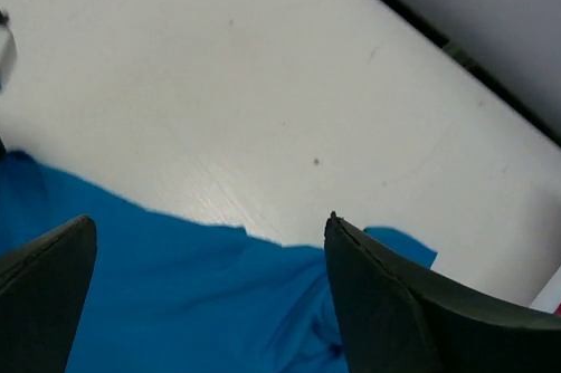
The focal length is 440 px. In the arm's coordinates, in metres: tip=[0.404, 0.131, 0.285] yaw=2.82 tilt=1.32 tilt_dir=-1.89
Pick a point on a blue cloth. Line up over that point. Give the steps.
Blue cloth: pixel (195, 305)
Where the gripper would land: (215, 322)
Offset right in the picture ≈ -0.019 m
Offset up in the picture ≈ 0.015 m
Picture right, in the arm's axes = (cos(yaw), sin(yaw)) = (cos(2.82), sin(2.82)) = (-0.949, 0.316)
Picture up, in the arm's axes = (-sin(yaw), cos(yaw)) = (-0.316, -0.949)
Move = offset right × picture right + offset up × picture up = -0.019 × (-0.949, 0.316) + 0.015 × (-0.316, -0.949) = (0.013, -0.020) m
Goal = tip + move = (0.404, 0.131) + (0.013, -0.020) = (0.417, 0.111) m
Distance to move = √(0.013² + (-0.020)²) = 0.024 m
Lined up to begin with (within 0.02 m)? 0.024 ≥ 0.02, so no
